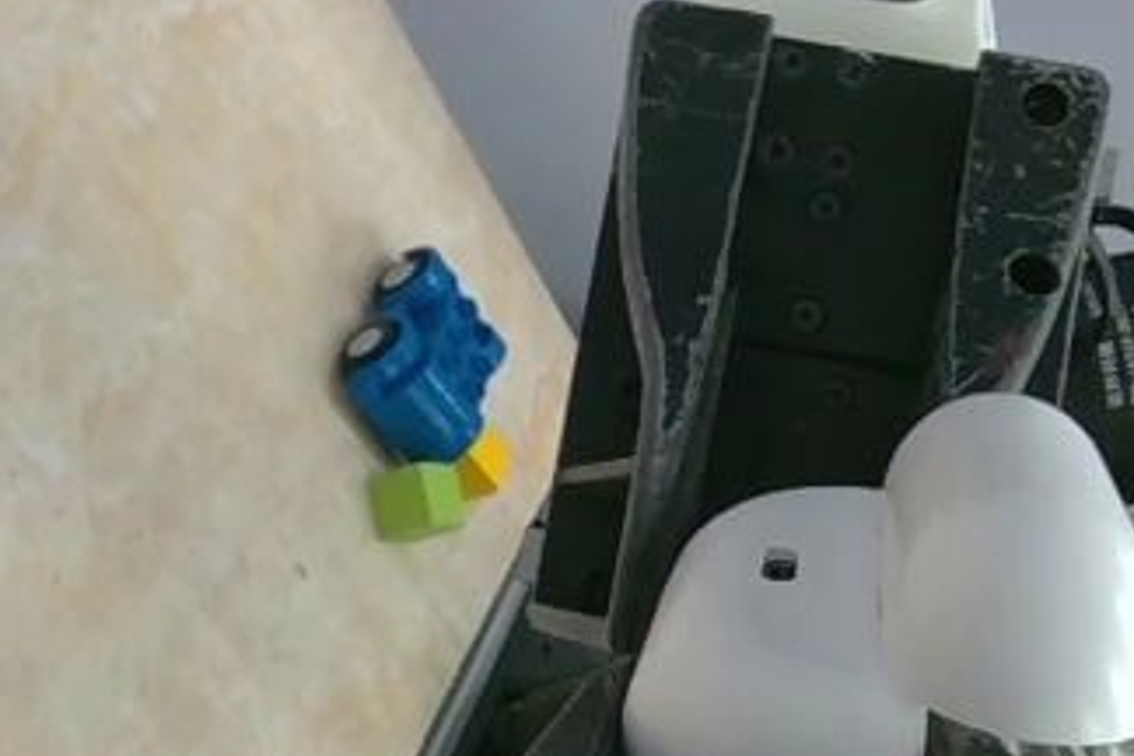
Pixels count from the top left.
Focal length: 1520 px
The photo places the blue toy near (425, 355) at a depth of 24 inches.
